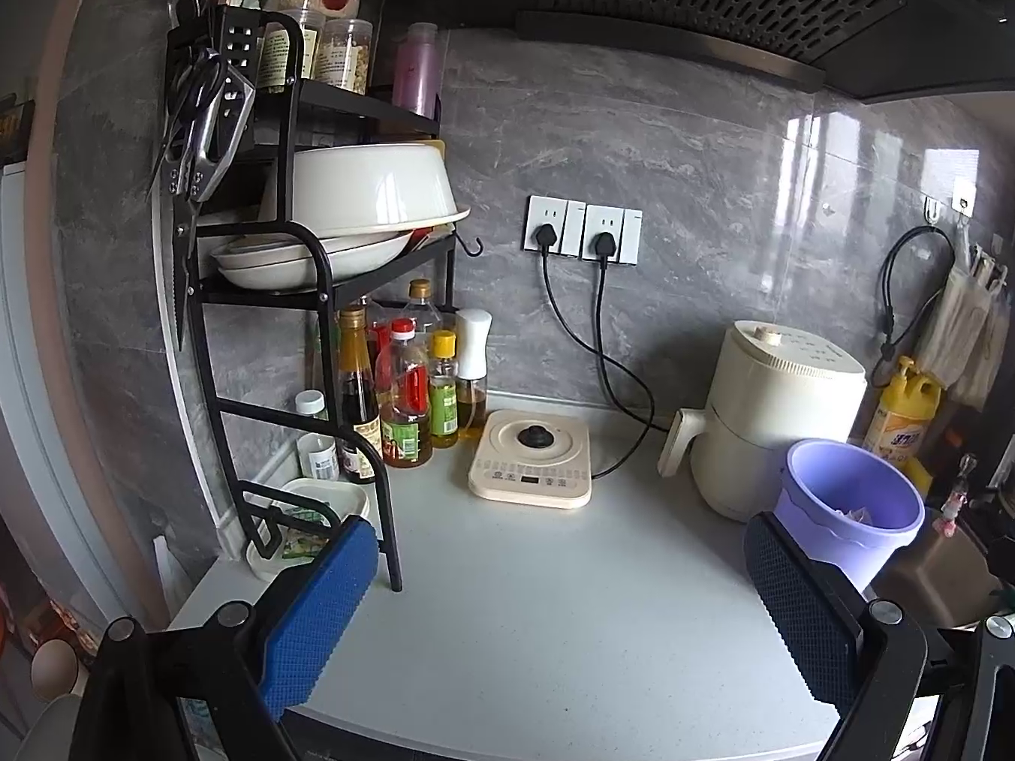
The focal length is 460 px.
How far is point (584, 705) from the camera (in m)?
0.36
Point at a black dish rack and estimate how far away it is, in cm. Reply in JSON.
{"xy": [305, 93], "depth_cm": 26.4}
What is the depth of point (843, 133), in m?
0.58
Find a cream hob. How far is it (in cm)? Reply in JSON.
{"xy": [531, 458], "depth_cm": 67.9}
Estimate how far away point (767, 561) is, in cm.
9.7
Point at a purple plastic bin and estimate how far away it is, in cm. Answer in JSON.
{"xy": [827, 479], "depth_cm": 54.7}
